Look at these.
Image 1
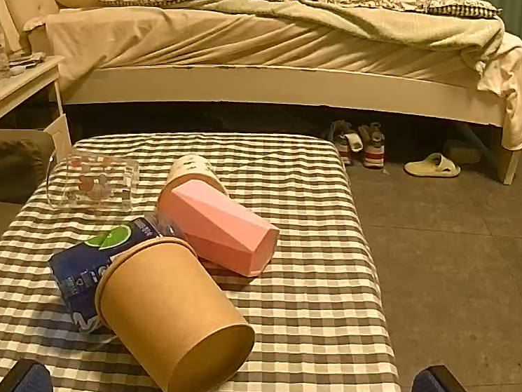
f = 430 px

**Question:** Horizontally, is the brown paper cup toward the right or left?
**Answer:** left

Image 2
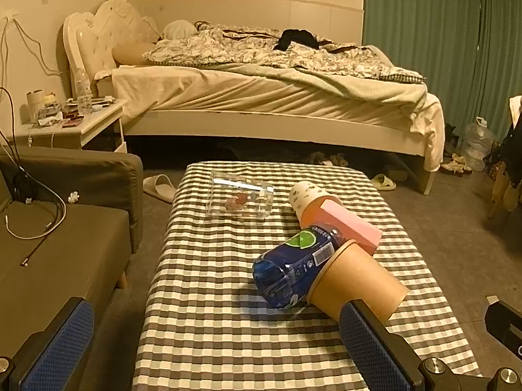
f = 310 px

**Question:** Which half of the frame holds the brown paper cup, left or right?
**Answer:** right

